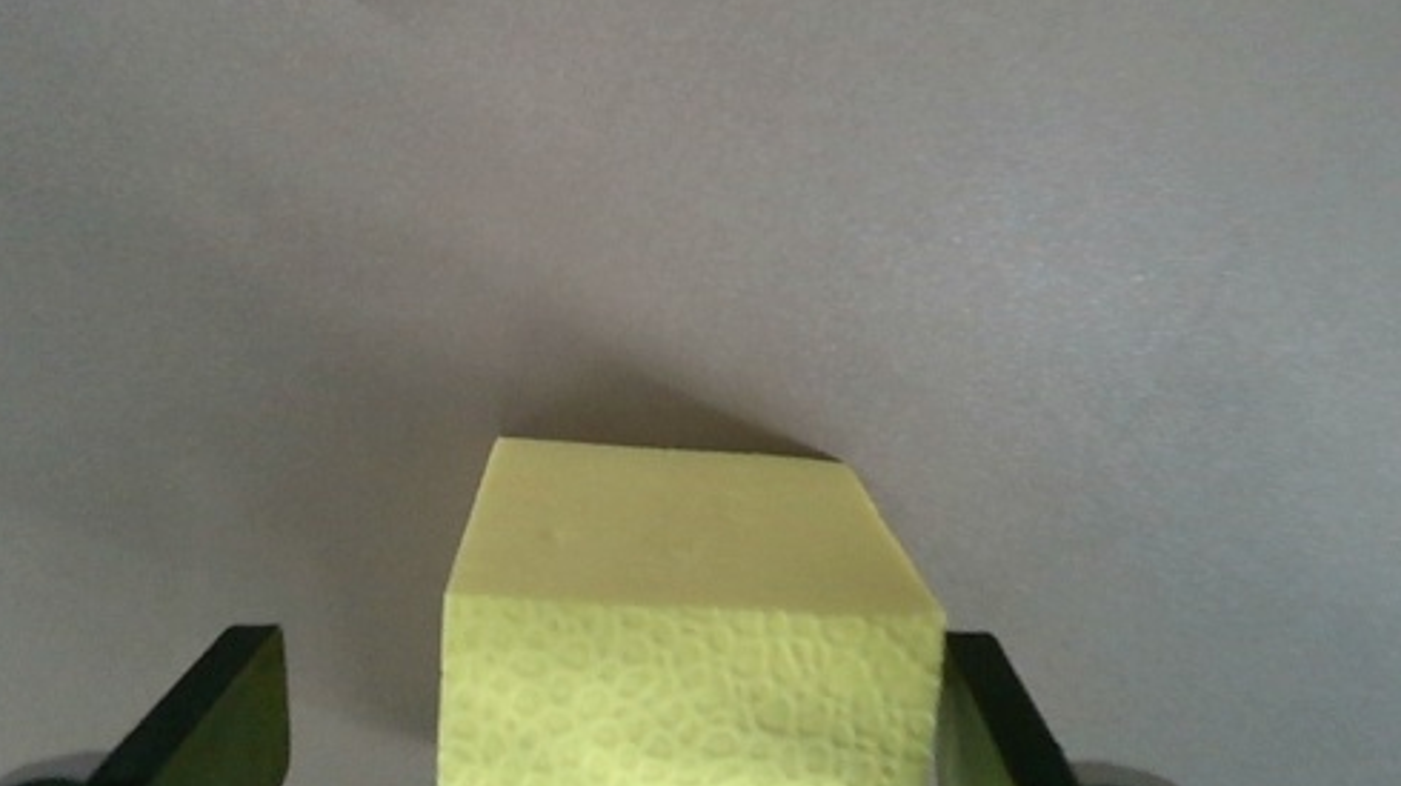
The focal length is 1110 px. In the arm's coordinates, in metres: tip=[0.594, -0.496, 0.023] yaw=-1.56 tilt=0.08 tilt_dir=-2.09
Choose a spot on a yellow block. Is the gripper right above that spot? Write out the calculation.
Yellow block: at (687, 707)
Where the gripper would land: (611, 694)
Offset right in the picture ≈ 0.008 m
Offset up in the picture ≈ 0.017 m
Picture right, in the arm's axes = (cos(yaw), sin(yaw)) = (cos(-1.56), sin(-1.56)) = (0.011, -1.000)
Picture up, in the arm's axes = (-sin(yaw), cos(yaw)) = (1.000, 0.011)
Move = offset right · picture right + offset up · picture up = 0.008 · (0.011, -1.000) + 0.017 · (1.000, 0.011) = (0.017, -0.008) m
New position = tip + move = (0.594, -0.496) + (0.017, -0.008) = (0.611, -0.504) m
Length of the move = √(0.017² + (-0.008)²) = 0.019 m
Lined up (within 0.02 m)? 0.019 < 0.02, so yes
